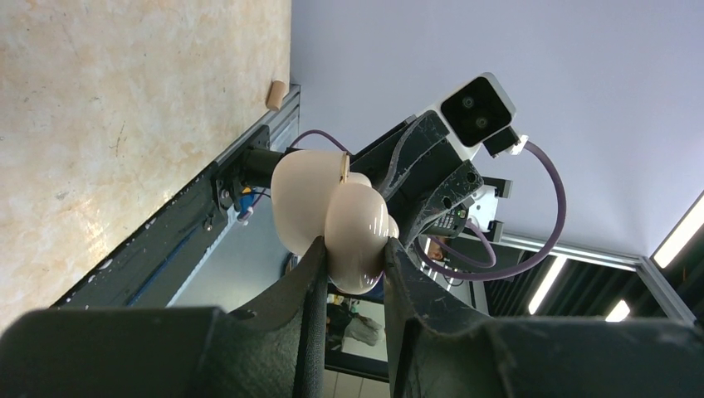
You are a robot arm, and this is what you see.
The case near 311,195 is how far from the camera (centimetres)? 13.7 cm
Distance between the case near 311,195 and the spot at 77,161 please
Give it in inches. 9.6 in
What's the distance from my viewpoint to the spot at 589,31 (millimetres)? 662 mm
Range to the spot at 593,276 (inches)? 102.3 in
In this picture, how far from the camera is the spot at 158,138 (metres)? 0.366 m
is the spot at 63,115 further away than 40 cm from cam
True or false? False
